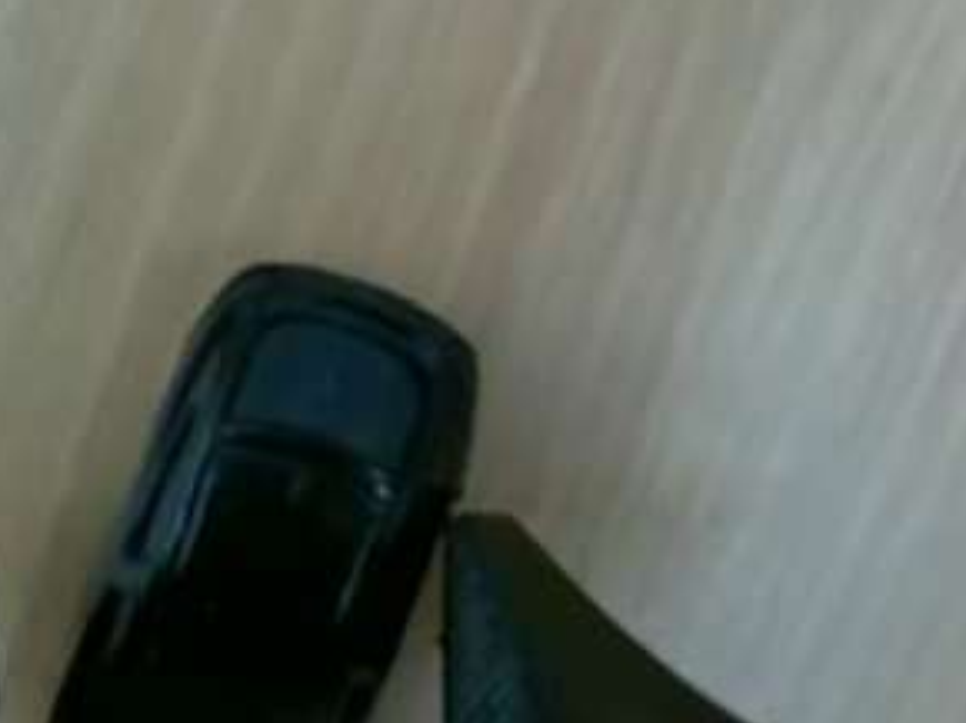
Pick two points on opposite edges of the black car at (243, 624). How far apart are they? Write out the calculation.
Physical size ~ 2.7 cm
Edge pixels: (105, 571), (382, 677)
Size in the image = sqrt((382 - 105)**2 + (677 - 571)**2) = 297 px
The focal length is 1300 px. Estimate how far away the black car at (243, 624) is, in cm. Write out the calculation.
Depth = focal length * physical size / size in the image = 1300 * 2.7 / 297 = 11.8 cm
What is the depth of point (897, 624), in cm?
13.3
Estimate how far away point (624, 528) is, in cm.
13.2
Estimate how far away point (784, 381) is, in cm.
13.3
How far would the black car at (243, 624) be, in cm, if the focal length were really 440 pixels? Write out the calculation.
Depth = focal length * physical size / size in the image = 440 * 2.7 / 297 = 4.0 cm
